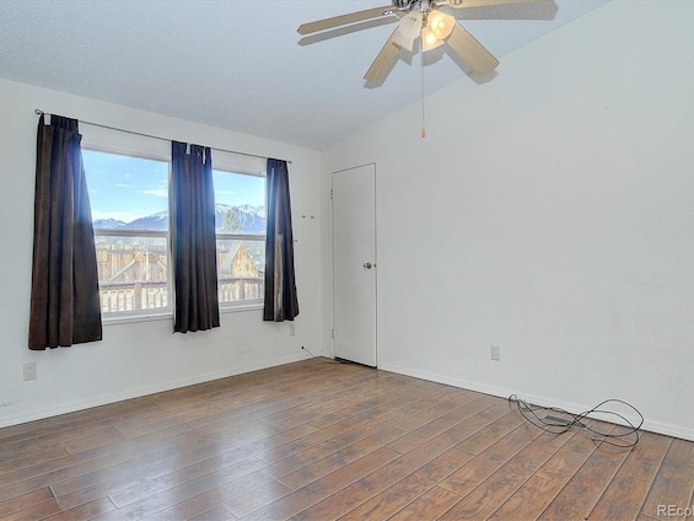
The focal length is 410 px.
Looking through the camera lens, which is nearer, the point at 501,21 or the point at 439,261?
the point at 501,21

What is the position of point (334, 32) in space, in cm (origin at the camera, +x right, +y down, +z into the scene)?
(-8, -152, 271)

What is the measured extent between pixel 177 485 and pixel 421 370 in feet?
8.02

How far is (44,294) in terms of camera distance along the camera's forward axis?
287 cm

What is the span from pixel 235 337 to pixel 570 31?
385 cm

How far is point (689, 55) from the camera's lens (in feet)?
8.37

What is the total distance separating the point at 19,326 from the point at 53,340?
247mm

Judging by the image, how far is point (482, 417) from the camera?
9.71 feet

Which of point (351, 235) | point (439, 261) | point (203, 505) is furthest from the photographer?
point (351, 235)

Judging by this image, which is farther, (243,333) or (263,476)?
(243,333)

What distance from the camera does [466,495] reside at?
1.97 meters

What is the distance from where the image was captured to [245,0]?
2.43 meters

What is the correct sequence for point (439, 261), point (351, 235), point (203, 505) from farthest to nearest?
point (351, 235) > point (439, 261) > point (203, 505)

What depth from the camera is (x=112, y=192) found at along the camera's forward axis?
334 centimetres

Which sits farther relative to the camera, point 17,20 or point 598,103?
point 598,103

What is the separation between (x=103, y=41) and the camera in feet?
8.42

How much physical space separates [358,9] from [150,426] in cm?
312

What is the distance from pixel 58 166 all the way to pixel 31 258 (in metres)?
0.69

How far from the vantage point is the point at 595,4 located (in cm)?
283

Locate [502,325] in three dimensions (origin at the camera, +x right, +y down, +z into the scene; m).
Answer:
(1.29, 0.53, 3.38)

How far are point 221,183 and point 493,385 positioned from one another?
316 cm

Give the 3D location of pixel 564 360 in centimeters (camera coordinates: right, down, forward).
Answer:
(163, 75, 306)

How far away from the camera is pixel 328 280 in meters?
4.78
